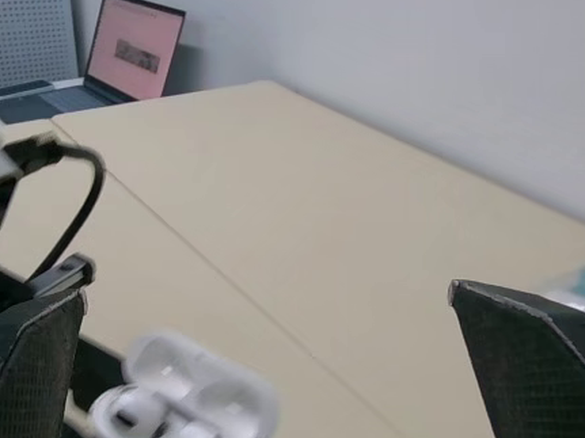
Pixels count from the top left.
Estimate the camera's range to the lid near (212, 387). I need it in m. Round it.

I'd estimate 0.19 meters.

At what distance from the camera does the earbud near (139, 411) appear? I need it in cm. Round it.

18 centimeters.

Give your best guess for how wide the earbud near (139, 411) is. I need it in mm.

20 millimeters wide.

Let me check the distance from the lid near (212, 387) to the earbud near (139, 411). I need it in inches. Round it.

Approximately 1 inch.

